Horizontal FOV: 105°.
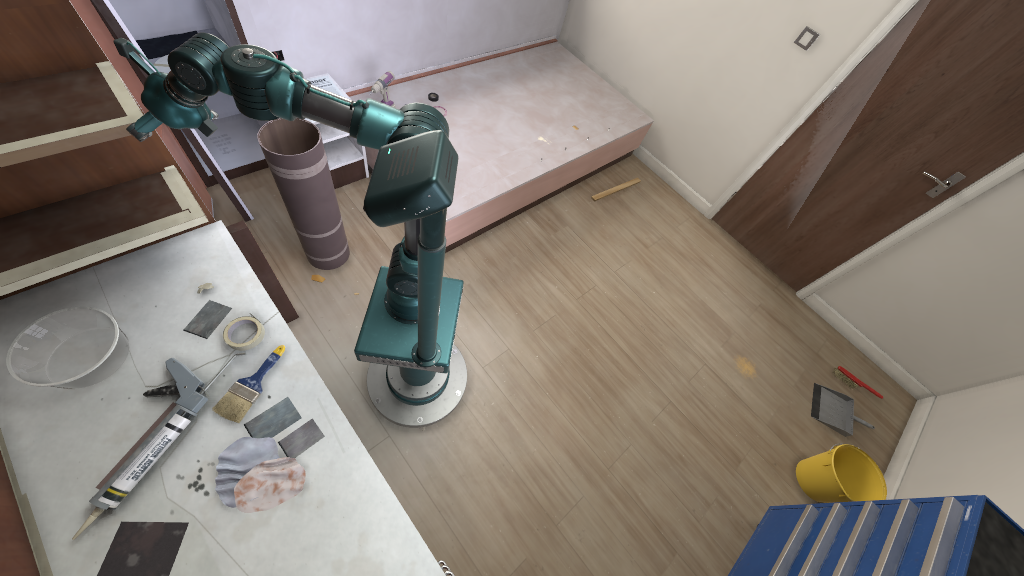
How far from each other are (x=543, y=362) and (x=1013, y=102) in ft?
7.817

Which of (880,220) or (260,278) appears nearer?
(260,278)

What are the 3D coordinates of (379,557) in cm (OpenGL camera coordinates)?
(-32.6, -66.2, -96.7)

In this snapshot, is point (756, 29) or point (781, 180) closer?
point (756, 29)

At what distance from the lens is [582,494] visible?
1845mm

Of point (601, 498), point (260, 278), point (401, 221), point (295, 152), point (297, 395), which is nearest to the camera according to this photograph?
point (401, 221)

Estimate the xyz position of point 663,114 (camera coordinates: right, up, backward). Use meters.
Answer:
(1.121, 1.284, -2.914)

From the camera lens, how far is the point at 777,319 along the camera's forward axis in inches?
104.25

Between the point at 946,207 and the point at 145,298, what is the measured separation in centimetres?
343.9

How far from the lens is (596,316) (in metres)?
2.368

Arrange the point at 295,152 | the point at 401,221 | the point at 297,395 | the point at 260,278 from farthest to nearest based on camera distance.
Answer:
1. the point at 295,152
2. the point at 260,278
3. the point at 297,395
4. the point at 401,221

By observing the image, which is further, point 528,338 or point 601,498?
point 528,338

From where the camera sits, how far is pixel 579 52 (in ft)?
10.483

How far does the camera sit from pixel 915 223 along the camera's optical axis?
2132 mm

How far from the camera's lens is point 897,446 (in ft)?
7.622

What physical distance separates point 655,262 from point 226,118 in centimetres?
292.7

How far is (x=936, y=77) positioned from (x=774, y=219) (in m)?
1.007

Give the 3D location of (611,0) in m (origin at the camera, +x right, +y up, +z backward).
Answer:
(0.708, 2.045, -2.801)

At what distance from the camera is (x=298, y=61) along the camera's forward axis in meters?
2.094

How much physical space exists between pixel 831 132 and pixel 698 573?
2.415m

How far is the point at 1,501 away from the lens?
0.852 m

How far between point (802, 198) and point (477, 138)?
6.843 ft

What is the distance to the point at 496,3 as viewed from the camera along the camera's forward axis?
2.631 m
